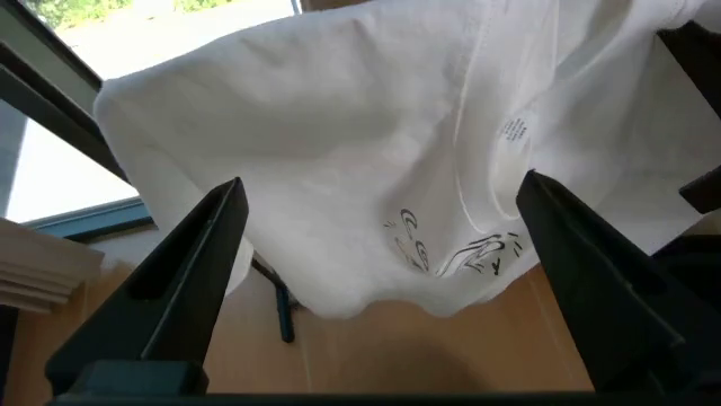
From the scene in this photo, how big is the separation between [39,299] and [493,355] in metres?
1.602

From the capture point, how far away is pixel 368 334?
1.285 metres

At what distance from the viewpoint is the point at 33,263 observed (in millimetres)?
1174

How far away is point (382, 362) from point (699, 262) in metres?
0.967

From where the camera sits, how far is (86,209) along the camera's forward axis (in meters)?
1.465

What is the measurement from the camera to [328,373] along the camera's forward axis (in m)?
1.237

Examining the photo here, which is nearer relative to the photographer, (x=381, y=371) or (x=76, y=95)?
(x=76, y=95)

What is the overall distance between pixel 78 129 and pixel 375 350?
1.064 m

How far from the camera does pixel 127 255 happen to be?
1.470m

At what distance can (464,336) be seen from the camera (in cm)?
125.6

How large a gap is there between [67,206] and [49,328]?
45.8 cm

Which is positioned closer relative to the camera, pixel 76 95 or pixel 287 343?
pixel 76 95

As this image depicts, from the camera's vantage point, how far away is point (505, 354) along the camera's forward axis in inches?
48.05

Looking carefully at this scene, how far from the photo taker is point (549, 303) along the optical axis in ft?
4.201

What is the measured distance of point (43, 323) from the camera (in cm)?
136.8

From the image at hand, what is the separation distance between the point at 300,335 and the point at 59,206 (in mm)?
1069

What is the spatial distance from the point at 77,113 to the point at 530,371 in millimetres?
1471

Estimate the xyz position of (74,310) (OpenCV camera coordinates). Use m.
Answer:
(-1.066, 0.407, 1.383)

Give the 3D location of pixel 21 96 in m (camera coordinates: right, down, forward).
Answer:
(-0.700, -0.223, 0.767)

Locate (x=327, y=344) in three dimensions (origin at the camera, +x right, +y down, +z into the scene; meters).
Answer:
(-0.103, 0.492, 1.279)
